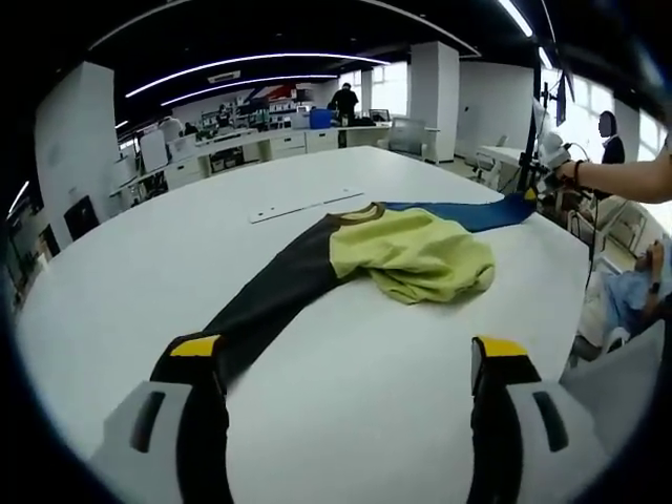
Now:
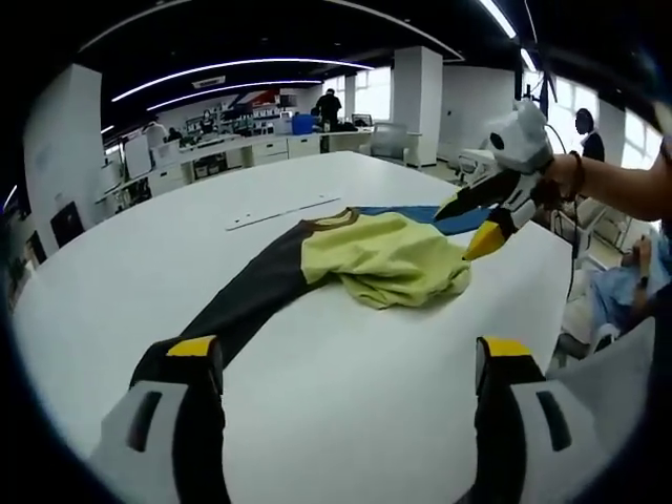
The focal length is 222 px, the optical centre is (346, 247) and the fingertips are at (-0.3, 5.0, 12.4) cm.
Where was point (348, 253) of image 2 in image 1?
[377, 248]
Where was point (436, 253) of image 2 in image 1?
[463, 250]
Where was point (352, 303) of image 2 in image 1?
[381, 298]
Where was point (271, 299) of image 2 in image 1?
[298, 295]
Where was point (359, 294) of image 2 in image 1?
[389, 289]
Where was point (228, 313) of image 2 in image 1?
[252, 308]
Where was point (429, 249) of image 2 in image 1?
[456, 245]
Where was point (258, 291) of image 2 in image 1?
[285, 286]
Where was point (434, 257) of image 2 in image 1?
[461, 254]
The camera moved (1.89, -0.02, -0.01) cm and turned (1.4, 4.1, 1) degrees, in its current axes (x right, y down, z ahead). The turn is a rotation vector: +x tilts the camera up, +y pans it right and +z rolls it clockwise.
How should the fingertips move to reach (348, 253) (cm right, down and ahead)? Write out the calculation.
Match in image 1: (377, 248)
Lens distortion: small
Corrected for the turn = (377, 248) rotated by (-1.4, -4.1, -1) degrees = (361, 253)
Disparity in x = 361 − 348 = 13 px
Pixels from centre = 361 − 346 = 15 px
Depth = (focal length × move right − pixels from centre × move ahead) ÷ disparity = (222 × 1.89 − 15 × (-0.01)) ÷ 13 = (419.58 − (-0.15)) ÷ 13 = 419.73 ÷ 13 = 32.3 cm
Right of the camera = (x − centre x) × depth ÷ focal length = (348 − 346) × 32.3 ÷ 222 = 0.3 cm
Down from the camera = (y − centre y) × depth ÷ focal length = (253 − 247) × 32.3 ÷ 222 = 0.9 cm
From the fingertips = (right, down, depth) − fingertips = (0.3, 0.9, 32.3) − (-0.3, 5.0, 12.4) = (0.6, -4.1, 19.9) cm
Between the fingers? no
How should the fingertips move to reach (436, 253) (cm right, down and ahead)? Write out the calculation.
Match in image 1: (463, 250)
Lens distortion: small
Corrected for the turn = (463, 250) rotated by (-1.4, -4.1, -1) degrees = (444, 253)
Disparity in x = 444 − 436 = 8 px, too small to triangulate
Depth ≈ 29.9 cm
Right of the camera ≈ 12.9 cm
Down from the camera ≈ 0.8 cm
From the fingertips = (right, down, depth) − fingertips = (12.9, 0.8, 29.9) − (-0.3, 5.0, 12.4) = (13.2, -4.2, 17.5) cm
Between the fingers? no
